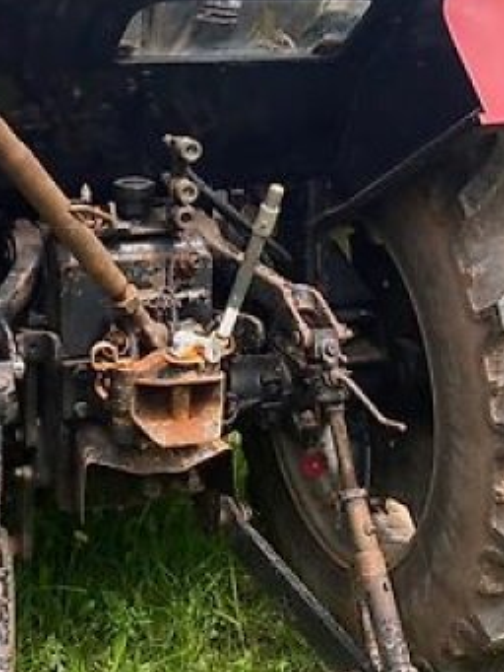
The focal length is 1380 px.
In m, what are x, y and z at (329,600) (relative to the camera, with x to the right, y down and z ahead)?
(0.17, 0.58, 3.15)

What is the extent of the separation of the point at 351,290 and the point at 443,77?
0.61 m

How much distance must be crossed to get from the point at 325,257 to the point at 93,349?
2.67ft

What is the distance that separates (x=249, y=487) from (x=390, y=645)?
43.9 inches

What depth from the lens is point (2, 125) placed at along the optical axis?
2108mm

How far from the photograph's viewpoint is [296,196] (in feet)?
10.3

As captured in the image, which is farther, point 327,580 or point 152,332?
point 327,580

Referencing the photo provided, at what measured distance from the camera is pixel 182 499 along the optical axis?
3440mm

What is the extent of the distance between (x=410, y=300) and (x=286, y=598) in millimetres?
638

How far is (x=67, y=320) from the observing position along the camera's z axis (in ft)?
8.29

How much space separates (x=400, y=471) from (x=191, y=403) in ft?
2.53

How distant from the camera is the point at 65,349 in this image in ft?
8.32

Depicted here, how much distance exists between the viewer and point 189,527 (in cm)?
338

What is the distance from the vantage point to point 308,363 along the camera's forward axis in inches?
103

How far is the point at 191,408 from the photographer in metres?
2.45

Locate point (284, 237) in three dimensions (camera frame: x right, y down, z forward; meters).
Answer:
(0.07, -0.23, 3.17)

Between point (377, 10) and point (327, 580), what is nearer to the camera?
point (377, 10)

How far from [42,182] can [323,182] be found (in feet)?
3.39

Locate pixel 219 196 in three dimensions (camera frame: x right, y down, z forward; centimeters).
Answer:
(-7, -29, 287)

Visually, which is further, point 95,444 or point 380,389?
point 380,389

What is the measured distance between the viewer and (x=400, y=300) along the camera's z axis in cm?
297
